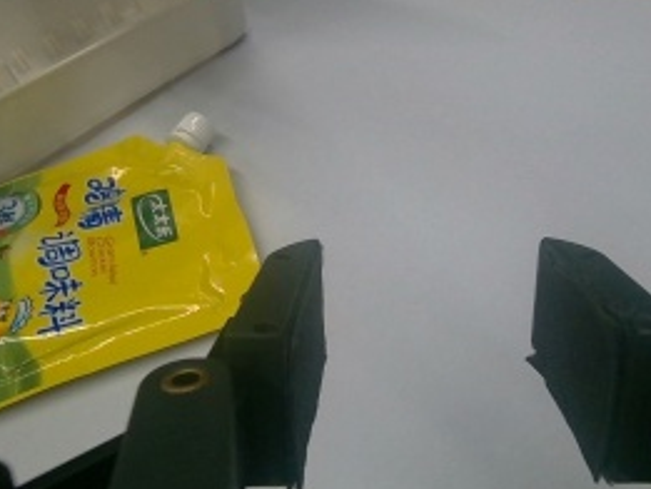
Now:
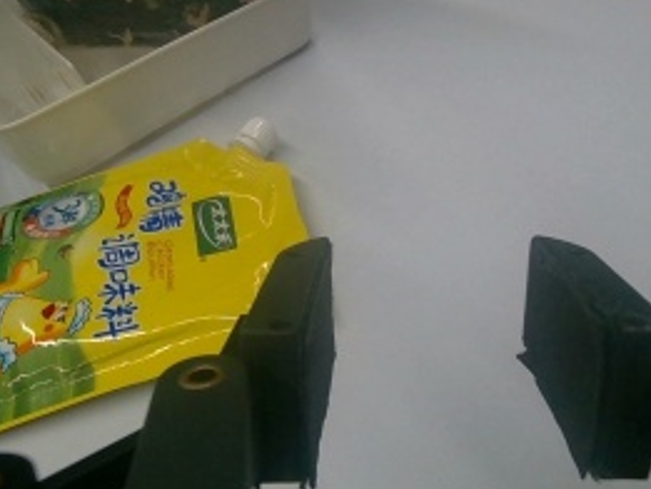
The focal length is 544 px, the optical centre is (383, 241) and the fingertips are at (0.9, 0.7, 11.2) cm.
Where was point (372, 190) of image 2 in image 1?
[310, 179]
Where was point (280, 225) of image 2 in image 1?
[220, 217]
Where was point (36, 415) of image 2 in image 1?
out of view
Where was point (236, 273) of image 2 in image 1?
[178, 264]
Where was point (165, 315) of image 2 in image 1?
[109, 308]
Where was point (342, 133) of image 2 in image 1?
[279, 125]
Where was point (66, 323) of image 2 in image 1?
[7, 321]
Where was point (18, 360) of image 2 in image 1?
out of view
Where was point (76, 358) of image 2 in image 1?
[19, 355]
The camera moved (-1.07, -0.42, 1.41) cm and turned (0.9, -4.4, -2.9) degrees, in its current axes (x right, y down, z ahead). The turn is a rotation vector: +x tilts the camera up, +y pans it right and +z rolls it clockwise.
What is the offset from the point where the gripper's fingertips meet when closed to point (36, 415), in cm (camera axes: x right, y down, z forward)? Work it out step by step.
Same point in image 1: out of view, so can't triangulate
Estimated depth ~ 22.4 cm
Right of the camera ~ -14.5 cm
Down from the camera ~ 7.2 cm
From the fingertips = (right, down, depth) - fingertips = (-14.5, 7.2, 22.4) - (0.9, 0.7, 11.2) = (-15.4, 6.5, 11.2) cm
Would the fingertips close on that exact spot? no
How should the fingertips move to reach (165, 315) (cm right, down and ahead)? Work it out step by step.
Same point in image 1: (109, 308)
Lens distortion: small
Without the rotation = (109, 308) rotated by (-0.9, 4.4, 2.9) degrees = (156, 302)
Disparity in y = 302 - 315 = -13 px
Pixels from centre = 302 - 241 = 61 px
Depth = (focal length * move down - pixels from centre * move ahead) / disparity = (544 * (-0.42) - 61 * 1.41) / (-13) = (-228.48 - 86.01) / (-13) = -314.49 / (-13) = 24.2 cm
Right of the camera = (x - centre x) * depth / focal length = (165 - 383) * 24.2 / 544 = -9.7 cm
Down from the camera = (y - centre y) * depth / focal length = (315 - 241) * 24.2 / 544 = 3.3 cm
From the fingertips = (right, down, depth) - fingertips = (-9.7, 3.3, 24.2) - (0.9, 0.7, 11.2) = (-10.6, 2.6, 13.0) cm
Would the fingertips close on that exact spot? no
